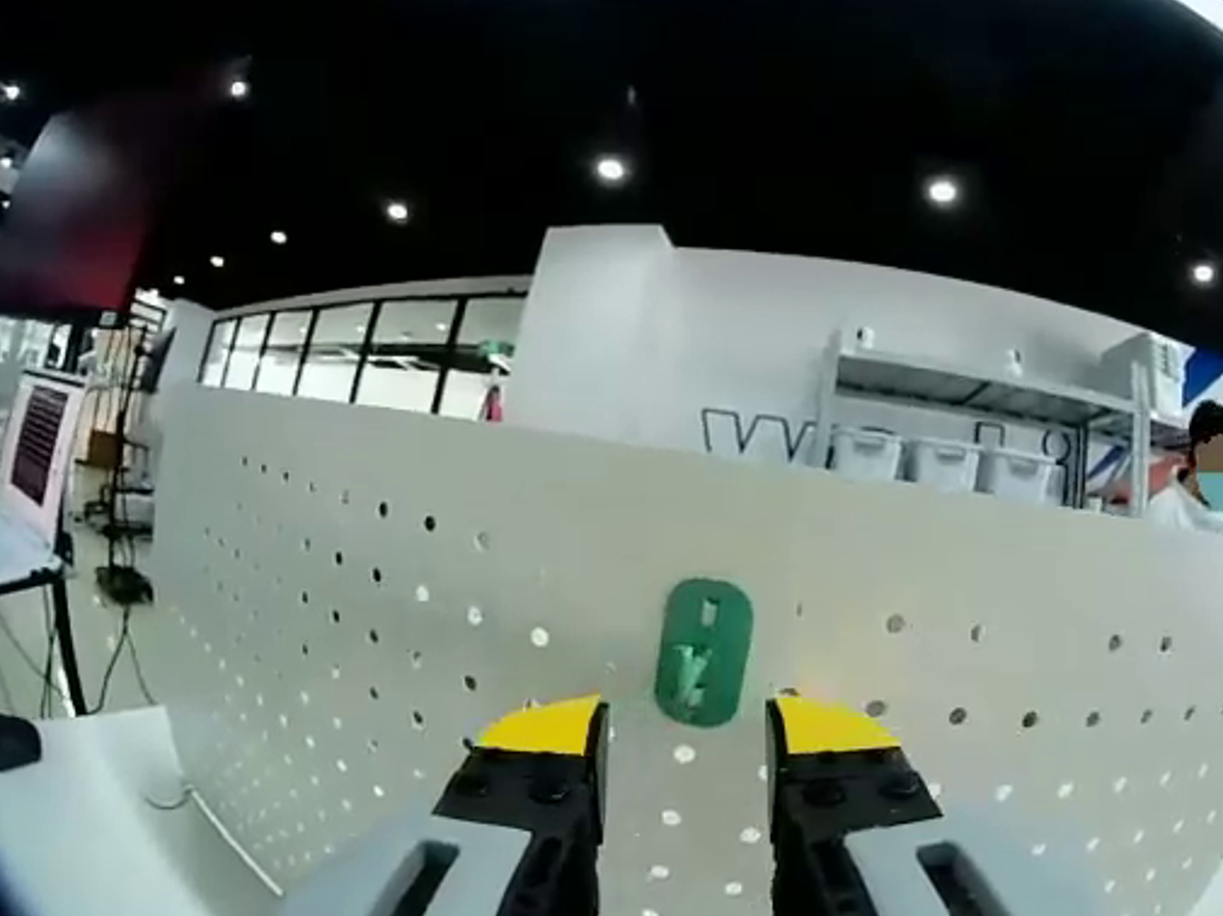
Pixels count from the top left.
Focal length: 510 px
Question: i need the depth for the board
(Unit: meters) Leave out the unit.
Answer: 0.121

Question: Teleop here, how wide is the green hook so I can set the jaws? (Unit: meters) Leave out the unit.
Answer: 0.026

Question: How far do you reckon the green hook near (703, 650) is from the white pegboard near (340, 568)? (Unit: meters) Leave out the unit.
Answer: 0.153

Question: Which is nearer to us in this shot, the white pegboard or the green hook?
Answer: green hook

